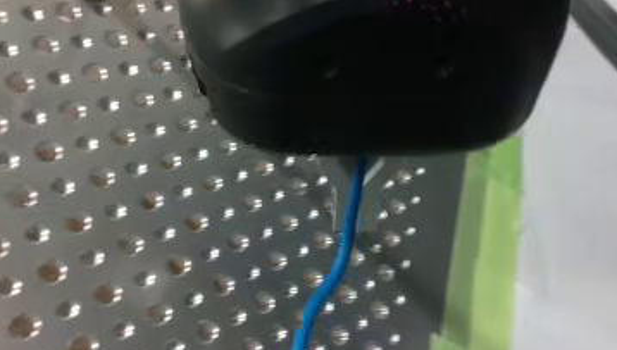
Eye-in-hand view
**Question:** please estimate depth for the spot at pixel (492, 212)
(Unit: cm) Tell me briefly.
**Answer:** In this image, the depth of the spot at pixel (492, 212) is roughly 32.6cm.

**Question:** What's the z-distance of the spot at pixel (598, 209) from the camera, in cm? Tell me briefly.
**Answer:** The spot at pixel (598, 209) lies at roughly 39.9cm from the camera.

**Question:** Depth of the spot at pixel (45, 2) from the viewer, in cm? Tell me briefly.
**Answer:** The spot at pixel (45, 2) is at a depth of 21.6cm.

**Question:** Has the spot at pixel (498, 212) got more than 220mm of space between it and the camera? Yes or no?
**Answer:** Yes.

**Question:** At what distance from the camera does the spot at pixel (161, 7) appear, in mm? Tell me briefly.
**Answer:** The spot at pixel (161, 7) lies at roughly 245mm from the camera.

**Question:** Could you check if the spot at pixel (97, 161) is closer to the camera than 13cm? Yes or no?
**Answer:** No.

